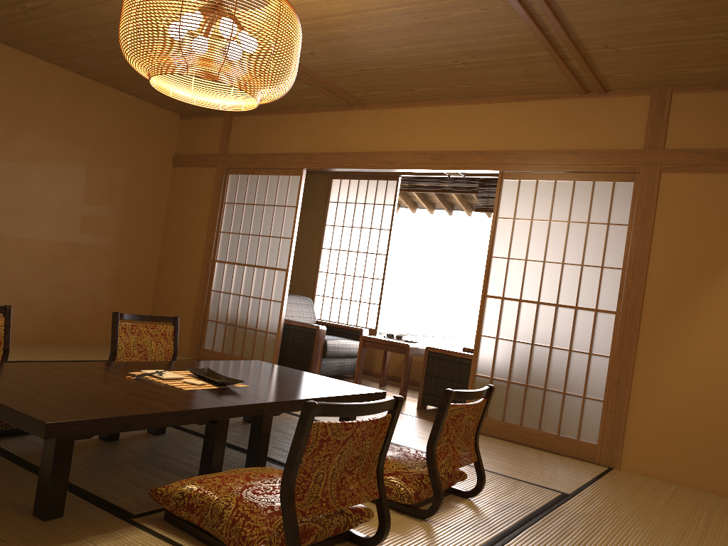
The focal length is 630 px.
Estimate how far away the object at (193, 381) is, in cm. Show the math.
Endpoints: (126, 376), (246, 386)
Physical size: about 57.6 cm
Size in the image = sqrt((246 - 126)^2 + (386 - 376)^2) = 120 px
Distance from the camera = focal length * physical size / size in the image = 630 * 57.6 / 120 = 302.4 cm
